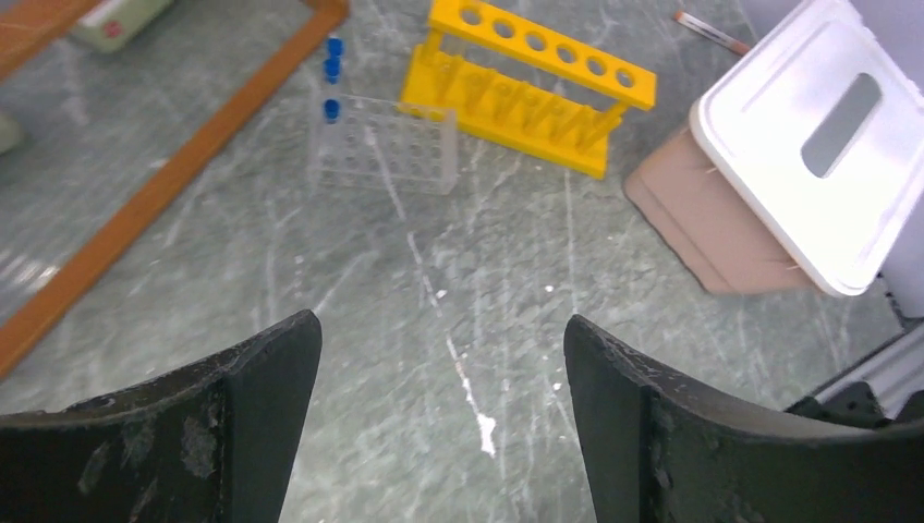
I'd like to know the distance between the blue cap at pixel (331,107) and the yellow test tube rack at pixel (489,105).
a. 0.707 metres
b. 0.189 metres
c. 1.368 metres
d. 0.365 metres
b. 0.189 metres
